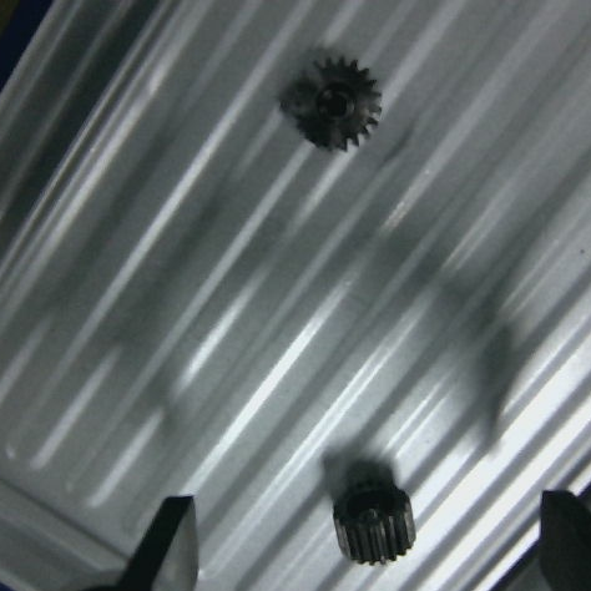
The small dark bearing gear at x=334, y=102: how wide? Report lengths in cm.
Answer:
2.1 cm
